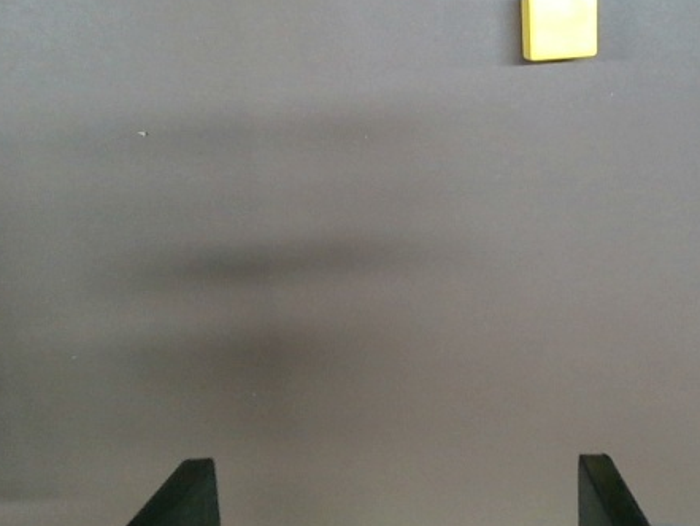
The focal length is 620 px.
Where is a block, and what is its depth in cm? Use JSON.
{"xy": [559, 16], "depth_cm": 46.0}
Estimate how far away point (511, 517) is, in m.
0.642
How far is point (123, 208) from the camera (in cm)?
55.1
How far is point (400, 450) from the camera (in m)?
0.620
